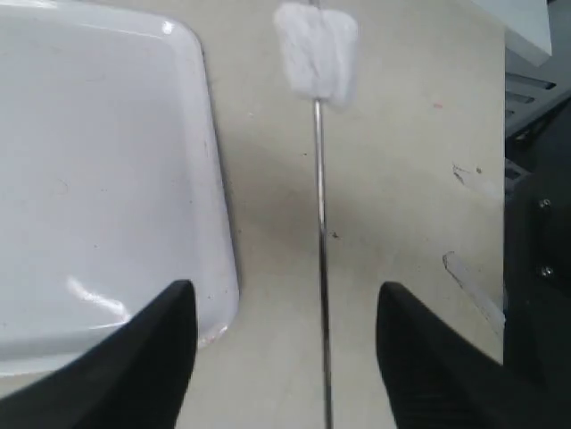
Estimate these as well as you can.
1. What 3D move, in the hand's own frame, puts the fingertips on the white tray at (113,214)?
10.4 cm left, 3.2 cm down, 14.3 cm forward.
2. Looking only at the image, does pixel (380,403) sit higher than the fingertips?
No.
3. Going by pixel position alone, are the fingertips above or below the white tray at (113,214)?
Below.
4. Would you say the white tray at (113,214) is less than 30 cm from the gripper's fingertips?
Yes.
